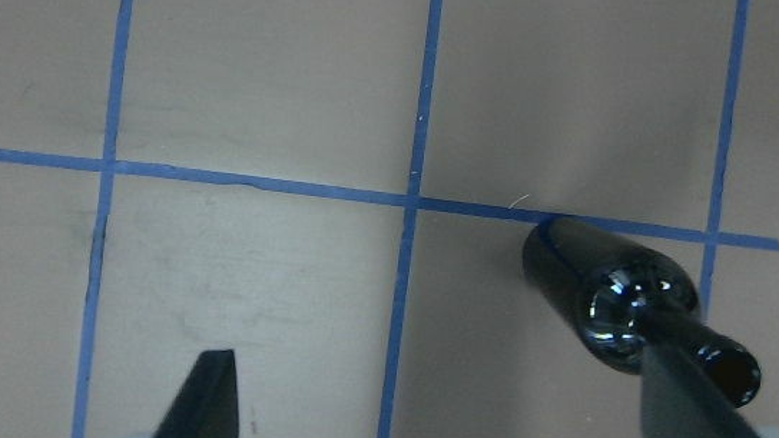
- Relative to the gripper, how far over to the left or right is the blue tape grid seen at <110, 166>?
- Left by 0.23 m.
